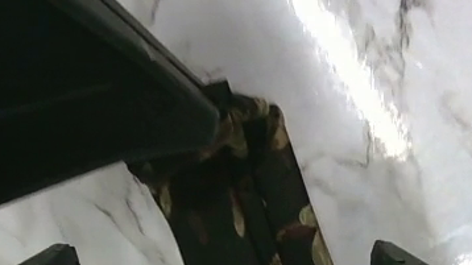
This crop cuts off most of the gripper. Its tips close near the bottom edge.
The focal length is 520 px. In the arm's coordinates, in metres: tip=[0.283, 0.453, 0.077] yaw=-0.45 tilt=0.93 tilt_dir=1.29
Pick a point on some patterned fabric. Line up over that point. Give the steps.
Patterned fabric: pixel (234, 201)
Where the gripper would land: (256, 243)
Gap right in the image: about -0.009 m
Gap up in the image: about 0.016 m
Image right, in the arm's axes = (cos(yaw), sin(yaw)) = (cos(-0.45), sin(-0.45)) = (0.900, -0.435)
Image up, in the arm's axes = (-sin(yaw), cos(yaw)) = (0.435, 0.900)
Move = gap right * image right + gap up * image up = -0.009 * (0.900, -0.435) + 0.016 * (0.435, 0.900) = (-0.001, 0.018) m
Target = tip + move = (0.283, 0.453) + (-0.001, 0.018) = (0.282, 0.471) m
Length of the move = sqrt((-0.001)^2 + 0.018^2) = 0.018 m
Lined up before the move (within 0.02 m)? 0.018 < 0.02, so yes
